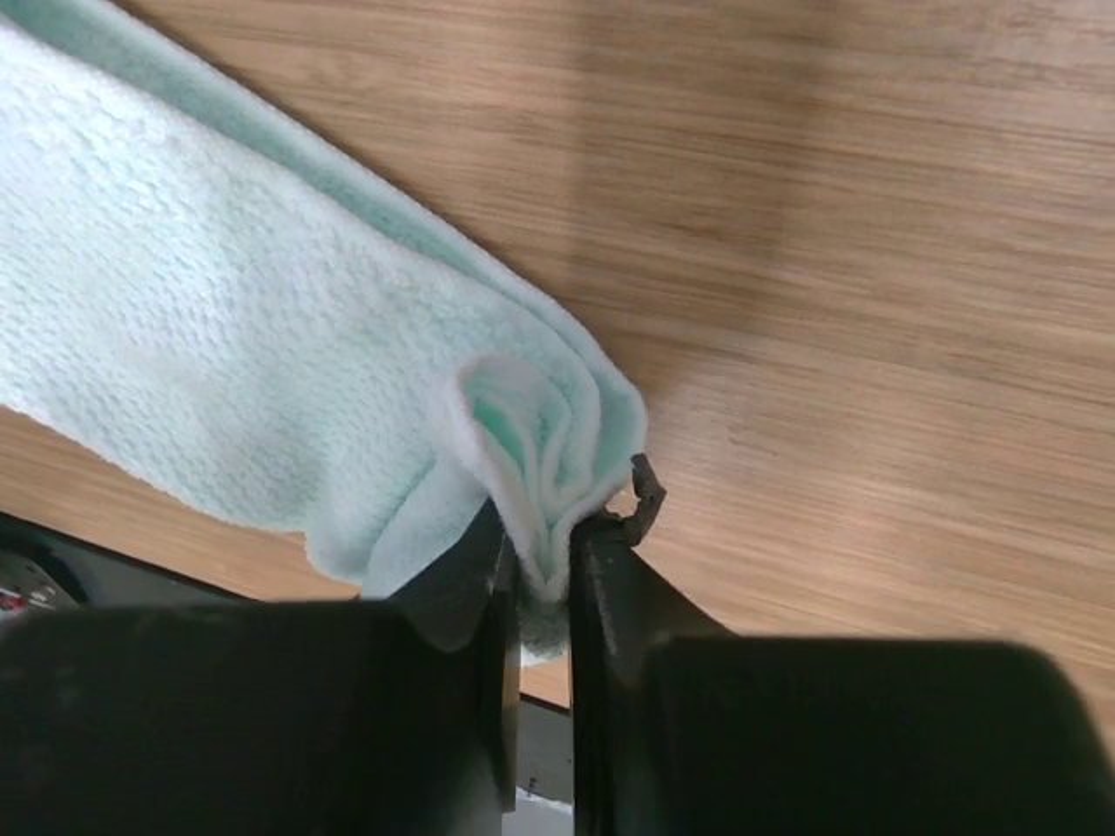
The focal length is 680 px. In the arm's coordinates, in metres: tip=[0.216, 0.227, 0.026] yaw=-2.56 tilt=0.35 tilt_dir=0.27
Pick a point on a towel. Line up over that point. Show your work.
Towel: at (241, 317)
Where the gripper would land: (572, 447)
Gap right in the image ≈ -0.066 m
Gap up in the image ≈ 0.034 m
Image right, in the arm's axes = (cos(yaw), sin(yaw)) = (cos(-2.56), sin(-2.56)) = (-0.836, -0.549)
Image up, in the arm's axes = (-sin(yaw), cos(yaw)) = (0.549, -0.836)
Move = gap right * image right + gap up * image up = -0.066 * (-0.836, -0.549) + 0.034 * (0.549, -0.836) = (0.074, 0.008) m
Goal = tip + move = (0.216, 0.227) + (0.074, 0.008) = (0.290, 0.235) m
Distance to move = sqrt(0.074^2 + 0.008^2) = 0.074 m
Already lined up (within 0.02 m)? 0.074 >= 0.02, so no
